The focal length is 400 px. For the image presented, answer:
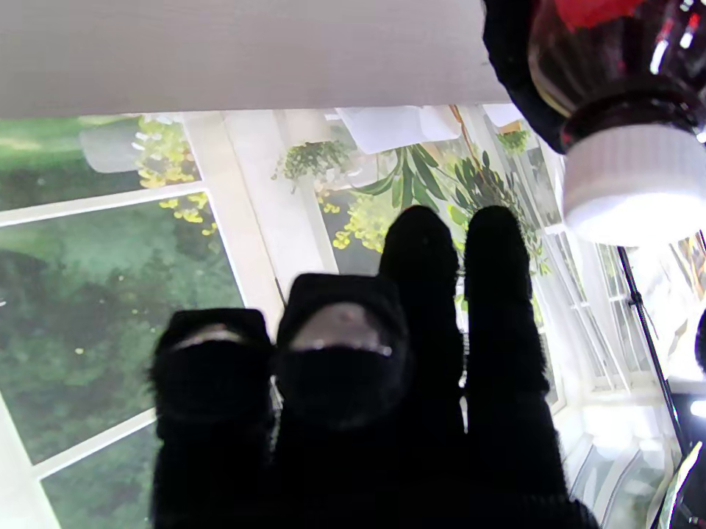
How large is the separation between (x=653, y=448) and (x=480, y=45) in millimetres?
1198

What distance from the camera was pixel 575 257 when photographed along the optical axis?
1.007 meters

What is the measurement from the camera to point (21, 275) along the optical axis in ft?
1.177

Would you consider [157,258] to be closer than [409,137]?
Yes

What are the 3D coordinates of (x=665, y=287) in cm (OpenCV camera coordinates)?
(166.9, 12.5, 200.8)

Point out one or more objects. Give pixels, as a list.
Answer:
- cap (632, 184)

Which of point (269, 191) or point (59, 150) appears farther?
point (269, 191)

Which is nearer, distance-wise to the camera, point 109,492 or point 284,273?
point 109,492

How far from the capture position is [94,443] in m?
0.375

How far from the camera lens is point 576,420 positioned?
2.858ft

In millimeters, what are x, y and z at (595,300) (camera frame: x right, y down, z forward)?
(653, 97, 1033)

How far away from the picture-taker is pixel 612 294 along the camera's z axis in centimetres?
110.6

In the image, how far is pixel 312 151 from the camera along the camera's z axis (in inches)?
21.58

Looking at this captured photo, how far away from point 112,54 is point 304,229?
0.892 ft

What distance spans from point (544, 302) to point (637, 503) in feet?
2.048

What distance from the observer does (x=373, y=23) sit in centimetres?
38.3

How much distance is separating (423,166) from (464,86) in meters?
0.148

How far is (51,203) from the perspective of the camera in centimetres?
37.8
